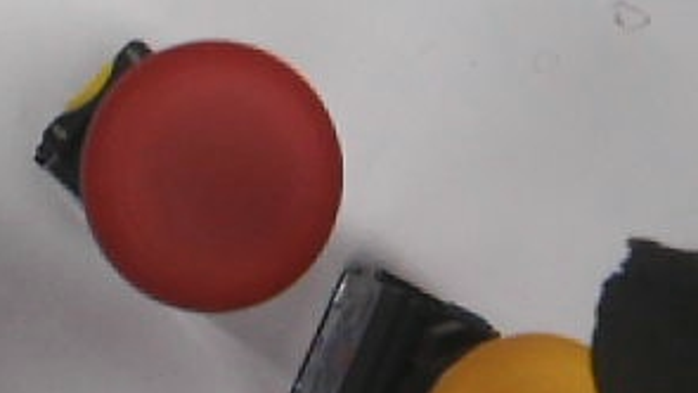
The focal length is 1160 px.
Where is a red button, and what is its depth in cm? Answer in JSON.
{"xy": [211, 152], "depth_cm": 16.5}
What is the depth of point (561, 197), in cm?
25.7
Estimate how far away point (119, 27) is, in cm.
24.0
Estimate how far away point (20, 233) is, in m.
0.232
